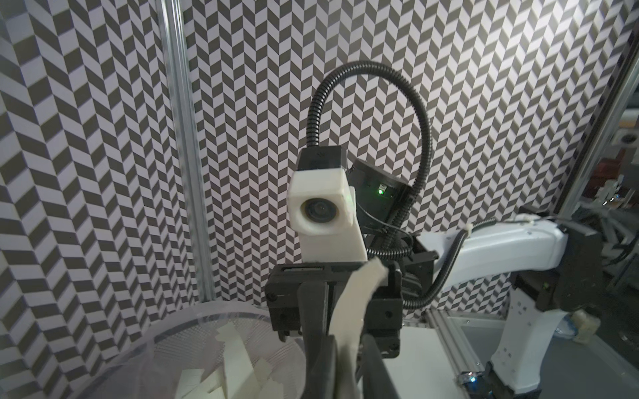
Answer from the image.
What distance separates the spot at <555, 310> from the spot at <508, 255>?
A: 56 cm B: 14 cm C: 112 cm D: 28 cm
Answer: B
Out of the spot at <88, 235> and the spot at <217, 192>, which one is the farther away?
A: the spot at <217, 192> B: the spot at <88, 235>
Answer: A
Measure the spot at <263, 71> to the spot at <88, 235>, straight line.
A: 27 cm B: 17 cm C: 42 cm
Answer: C
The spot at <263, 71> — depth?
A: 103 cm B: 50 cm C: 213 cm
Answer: B
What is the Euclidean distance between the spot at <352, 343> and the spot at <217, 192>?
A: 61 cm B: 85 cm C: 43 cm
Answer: A
